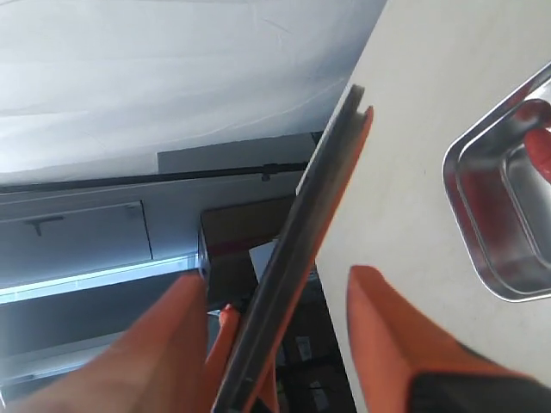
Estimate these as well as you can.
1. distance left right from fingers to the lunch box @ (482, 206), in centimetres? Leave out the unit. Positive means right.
19.9
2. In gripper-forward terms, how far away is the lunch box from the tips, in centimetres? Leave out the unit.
27.2
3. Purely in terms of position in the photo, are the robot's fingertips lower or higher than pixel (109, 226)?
lower
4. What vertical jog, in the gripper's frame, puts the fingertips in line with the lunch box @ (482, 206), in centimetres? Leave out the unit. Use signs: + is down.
8.4
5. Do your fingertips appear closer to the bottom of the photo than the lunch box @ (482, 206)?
yes
